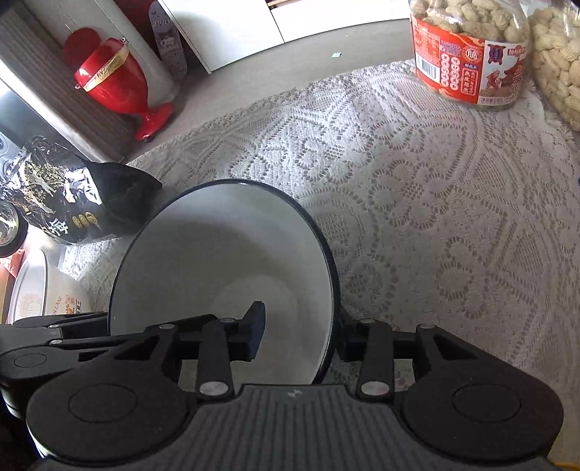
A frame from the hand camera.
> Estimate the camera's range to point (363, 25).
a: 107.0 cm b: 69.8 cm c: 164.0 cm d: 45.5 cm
a
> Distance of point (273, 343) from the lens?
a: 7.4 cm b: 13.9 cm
b
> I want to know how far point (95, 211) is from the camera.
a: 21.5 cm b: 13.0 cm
a
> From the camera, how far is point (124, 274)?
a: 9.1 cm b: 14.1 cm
b
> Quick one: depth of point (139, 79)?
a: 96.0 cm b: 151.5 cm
a
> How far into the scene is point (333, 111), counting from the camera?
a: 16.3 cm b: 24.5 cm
b
